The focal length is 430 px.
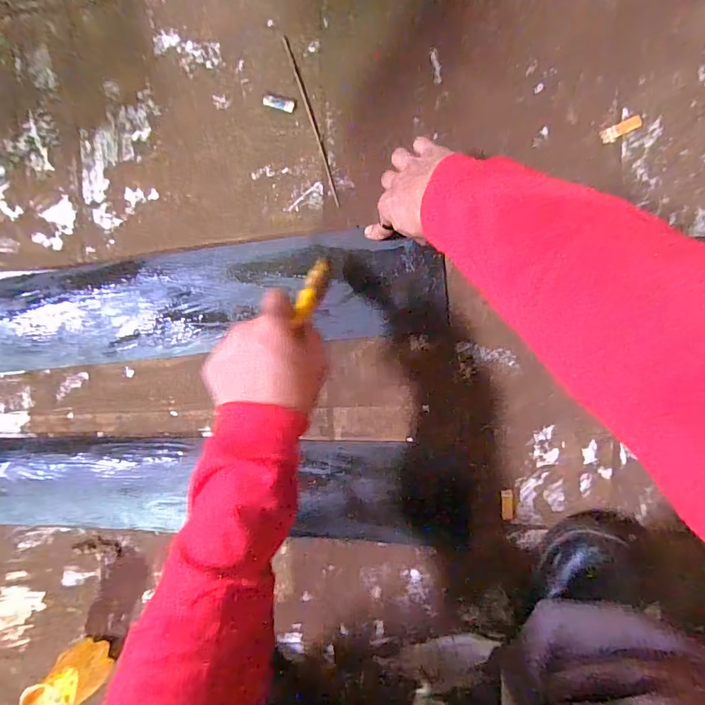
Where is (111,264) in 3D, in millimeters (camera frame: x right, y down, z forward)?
(-293, -107, 524)

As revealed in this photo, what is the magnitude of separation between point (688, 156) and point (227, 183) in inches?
19.00

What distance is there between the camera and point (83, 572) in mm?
556

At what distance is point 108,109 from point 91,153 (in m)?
0.055

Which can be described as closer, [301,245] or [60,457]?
[301,245]

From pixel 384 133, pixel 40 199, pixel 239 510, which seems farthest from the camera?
pixel 40 199

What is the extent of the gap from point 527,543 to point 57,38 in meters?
0.799

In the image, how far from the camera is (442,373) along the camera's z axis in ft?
1.568

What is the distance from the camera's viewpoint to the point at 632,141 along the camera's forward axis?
1.414 ft

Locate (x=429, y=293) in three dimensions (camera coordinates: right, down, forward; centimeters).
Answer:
(8.4, -6.4, 46.8)

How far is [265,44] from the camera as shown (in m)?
0.477

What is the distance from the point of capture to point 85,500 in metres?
0.541

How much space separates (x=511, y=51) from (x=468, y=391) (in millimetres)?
354

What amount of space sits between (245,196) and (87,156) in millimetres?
206

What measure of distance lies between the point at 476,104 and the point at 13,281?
0.585m

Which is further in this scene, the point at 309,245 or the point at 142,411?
the point at 142,411

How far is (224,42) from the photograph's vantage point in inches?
19.11

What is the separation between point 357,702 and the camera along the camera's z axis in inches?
19.88

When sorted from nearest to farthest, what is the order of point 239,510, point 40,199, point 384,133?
1. point 239,510
2. point 384,133
3. point 40,199

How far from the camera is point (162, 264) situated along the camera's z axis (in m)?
0.509

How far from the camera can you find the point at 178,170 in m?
0.505

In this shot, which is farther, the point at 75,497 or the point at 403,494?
the point at 75,497

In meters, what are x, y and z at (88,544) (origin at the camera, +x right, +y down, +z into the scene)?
(-0.339, 0.247, 0.554)
